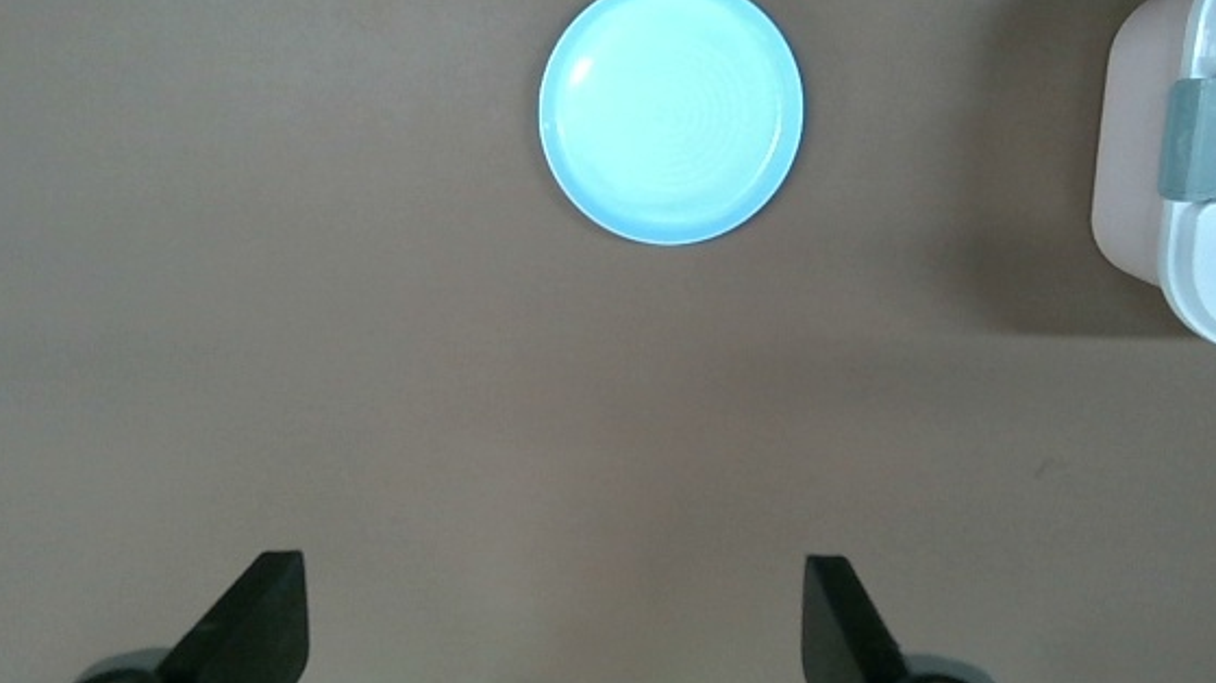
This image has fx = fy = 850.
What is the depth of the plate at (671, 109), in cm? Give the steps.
Physical size ≈ 18.3 cm
Edges: (540, 110), (801, 110)
Apparent size = 801 − 540 = 261 px
Depth = focal length × physical size / apparent size = 850 × 18.3 / 261 = 59.6 cm
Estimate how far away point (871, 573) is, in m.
0.67
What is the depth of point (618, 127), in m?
0.61
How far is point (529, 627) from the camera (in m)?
0.69
